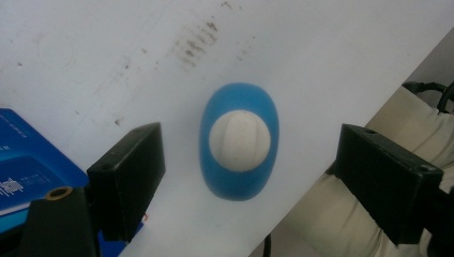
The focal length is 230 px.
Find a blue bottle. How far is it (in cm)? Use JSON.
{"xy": [239, 140], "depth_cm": 12.0}
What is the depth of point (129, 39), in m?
0.307
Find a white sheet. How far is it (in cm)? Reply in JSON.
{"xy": [133, 48], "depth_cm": 30.7}
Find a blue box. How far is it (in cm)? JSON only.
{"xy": [27, 171], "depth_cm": 25.4}
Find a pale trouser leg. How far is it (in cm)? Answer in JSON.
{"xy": [343, 213], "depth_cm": 41.9}
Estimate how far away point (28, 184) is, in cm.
24.1
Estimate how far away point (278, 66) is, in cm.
30.3
